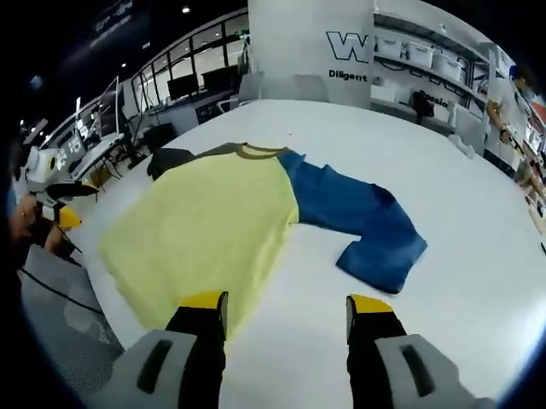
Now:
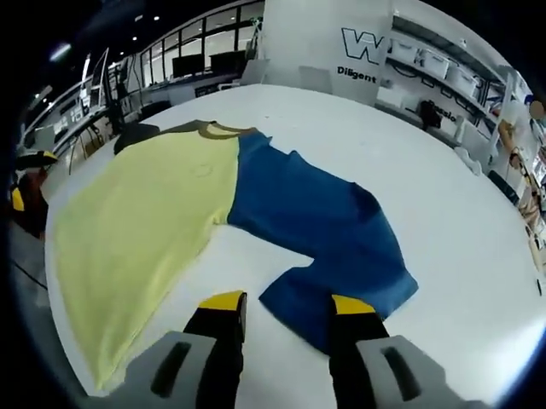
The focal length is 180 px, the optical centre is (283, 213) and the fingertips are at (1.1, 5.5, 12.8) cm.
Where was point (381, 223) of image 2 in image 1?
[397, 208]
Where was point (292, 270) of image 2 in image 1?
[351, 244]
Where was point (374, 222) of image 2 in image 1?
[392, 208]
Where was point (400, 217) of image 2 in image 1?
[414, 201]
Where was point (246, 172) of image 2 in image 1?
[298, 184]
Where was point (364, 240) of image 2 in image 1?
[388, 220]
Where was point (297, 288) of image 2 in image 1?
[357, 253]
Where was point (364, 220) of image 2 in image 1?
[386, 208]
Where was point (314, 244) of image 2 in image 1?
[360, 227]
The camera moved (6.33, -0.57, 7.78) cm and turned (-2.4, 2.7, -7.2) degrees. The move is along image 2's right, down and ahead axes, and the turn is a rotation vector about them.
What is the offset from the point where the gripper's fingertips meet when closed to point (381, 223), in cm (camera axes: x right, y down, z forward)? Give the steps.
Same point in image 1: (397, 208)
Lens distortion: too large to triangulate
Depth ≈ 14.7 cm
Right of the camera ≈ 9.0 cm
Down from the camera ≈ 0.9 cm
From the fingertips = (right, down, depth) - fingertips = (9.0, 0.9, 14.7) - (1.1, 5.5, 12.8) = (7.9, -4.6, 1.9) cm
Between the fingers? no
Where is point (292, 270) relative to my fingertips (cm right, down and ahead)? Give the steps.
Same point in image 1: (351, 244)
Lens distortion: too large to triangulate
Depth ≈ 13.5 cm
Right of the camera = (x - centre x) * depth / focal length = (292 - 283) * 13.5 / 180 = 0.7 cm
Down from the camera = (y - centre y) * depth / focal length = (270 - 213) * 13.5 / 180 = 4.3 cm
From the fingertips = (right, down, depth) - fingertips = (0.7, 4.3, 13.5) - (1.1, 5.5, 12.8) = (-0.4, -1.2, 0.7) cm
Between the fingers? maybe
